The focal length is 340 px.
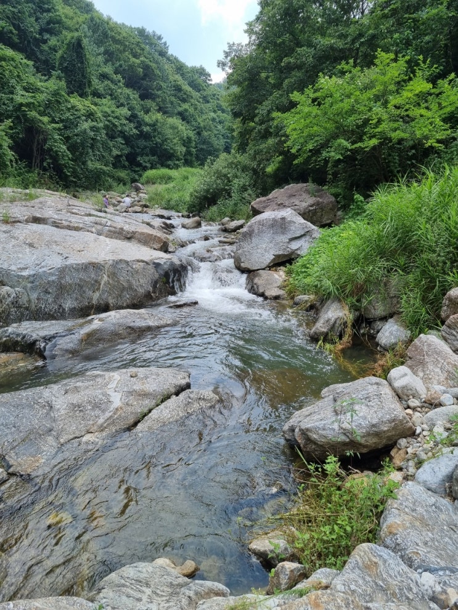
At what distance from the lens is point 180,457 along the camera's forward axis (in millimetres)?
3377

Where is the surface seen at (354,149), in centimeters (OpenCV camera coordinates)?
(342, -426, 928)

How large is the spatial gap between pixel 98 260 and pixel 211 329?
2.95 meters

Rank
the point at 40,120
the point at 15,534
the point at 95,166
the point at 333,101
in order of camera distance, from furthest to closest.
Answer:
1. the point at 95,166
2. the point at 40,120
3. the point at 333,101
4. the point at 15,534

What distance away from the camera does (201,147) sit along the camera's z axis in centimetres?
4884

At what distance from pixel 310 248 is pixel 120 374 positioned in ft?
20.2

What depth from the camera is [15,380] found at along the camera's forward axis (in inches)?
190

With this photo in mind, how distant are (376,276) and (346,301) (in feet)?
2.20

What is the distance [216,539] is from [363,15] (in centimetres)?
1746

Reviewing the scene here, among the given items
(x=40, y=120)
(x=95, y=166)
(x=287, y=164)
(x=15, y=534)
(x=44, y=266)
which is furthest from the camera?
(x=95, y=166)

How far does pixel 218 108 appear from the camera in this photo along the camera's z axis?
211ft

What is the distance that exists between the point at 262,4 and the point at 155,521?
63.0ft

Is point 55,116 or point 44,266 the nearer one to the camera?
point 44,266

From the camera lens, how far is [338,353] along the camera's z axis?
5461 millimetres

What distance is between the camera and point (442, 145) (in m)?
7.94

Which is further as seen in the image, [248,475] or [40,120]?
[40,120]

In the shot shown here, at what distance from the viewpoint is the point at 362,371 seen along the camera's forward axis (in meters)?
4.90

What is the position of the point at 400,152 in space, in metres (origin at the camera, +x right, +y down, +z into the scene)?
(4.49, -3.98, 8.88)

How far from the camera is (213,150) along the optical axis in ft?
164

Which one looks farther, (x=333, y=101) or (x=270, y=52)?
(x=270, y=52)

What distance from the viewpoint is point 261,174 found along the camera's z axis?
15445 millimetres

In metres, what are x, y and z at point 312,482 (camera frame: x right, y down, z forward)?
(0.69, 1.48, 2.82)

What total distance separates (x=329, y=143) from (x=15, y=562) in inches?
401
